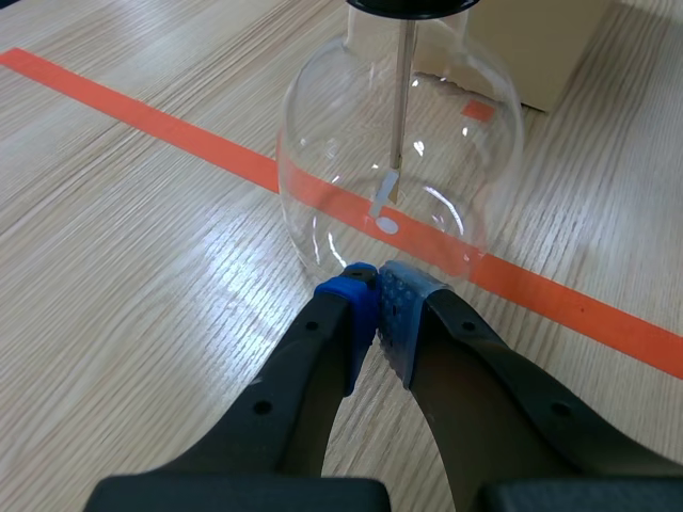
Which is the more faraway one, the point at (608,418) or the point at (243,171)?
The point at (243,171).
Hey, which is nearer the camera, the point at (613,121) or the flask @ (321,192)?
The flask @ (321,192).
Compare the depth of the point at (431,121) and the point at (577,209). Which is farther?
The point at (431,121).
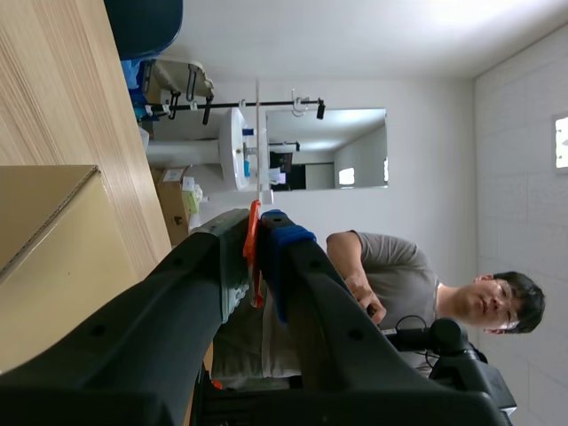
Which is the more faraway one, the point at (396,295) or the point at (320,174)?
The point at (320,174).
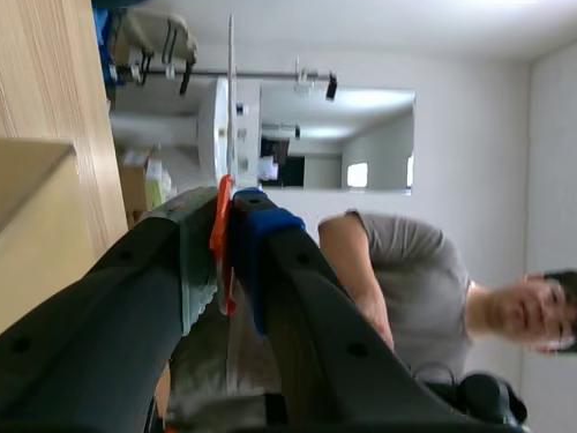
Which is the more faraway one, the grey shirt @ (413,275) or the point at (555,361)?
The point at (555,361).
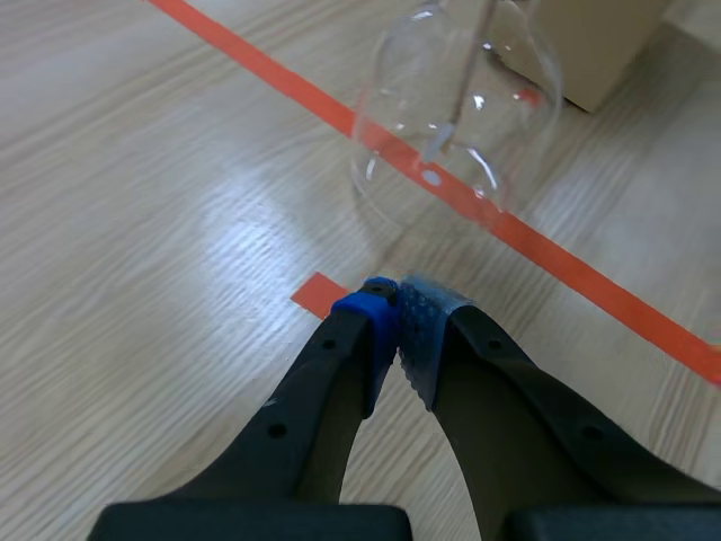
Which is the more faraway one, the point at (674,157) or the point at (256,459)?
The point at (674,157).
